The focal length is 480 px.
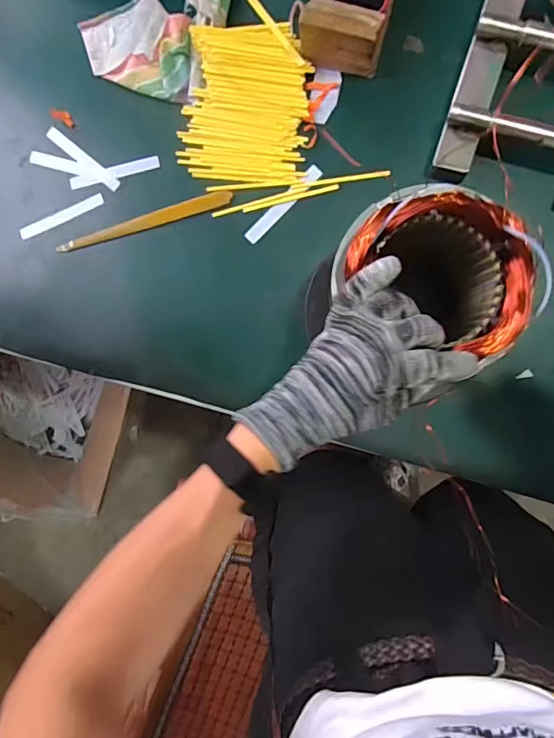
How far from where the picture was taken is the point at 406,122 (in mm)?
519

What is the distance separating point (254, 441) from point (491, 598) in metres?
0.223

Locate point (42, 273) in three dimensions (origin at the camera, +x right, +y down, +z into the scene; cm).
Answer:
(-27.5, -11.2, 56.4)

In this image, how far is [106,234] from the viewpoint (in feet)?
1.843

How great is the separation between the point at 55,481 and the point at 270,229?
0.775m

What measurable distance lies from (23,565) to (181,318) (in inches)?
48.32

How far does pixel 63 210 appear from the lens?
0.569 meters

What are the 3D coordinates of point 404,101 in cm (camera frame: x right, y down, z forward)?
(13.9, -29.1, 52.1)

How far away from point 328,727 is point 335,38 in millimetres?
587

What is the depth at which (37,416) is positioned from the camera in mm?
1131

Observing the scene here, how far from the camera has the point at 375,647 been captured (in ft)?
1.162

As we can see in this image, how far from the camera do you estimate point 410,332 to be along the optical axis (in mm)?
326

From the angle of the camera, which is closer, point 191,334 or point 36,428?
point 191,334

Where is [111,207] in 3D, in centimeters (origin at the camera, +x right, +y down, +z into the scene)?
(-19.5, -19.0, 56.5)

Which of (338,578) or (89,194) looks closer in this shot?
(338,578)

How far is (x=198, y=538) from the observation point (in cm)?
30.4

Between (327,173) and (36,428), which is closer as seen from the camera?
(327,173)

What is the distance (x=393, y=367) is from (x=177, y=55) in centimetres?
45.3

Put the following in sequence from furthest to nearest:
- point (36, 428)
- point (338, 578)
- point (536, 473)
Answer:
point (36, 428) > point (536, 473) > point (338, 578)

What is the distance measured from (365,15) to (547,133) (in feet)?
0.697

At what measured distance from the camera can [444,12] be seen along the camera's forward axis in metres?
0.510

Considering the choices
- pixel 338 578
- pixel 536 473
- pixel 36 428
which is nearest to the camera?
pixel 338 578

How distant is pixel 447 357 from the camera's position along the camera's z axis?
33.1 cm
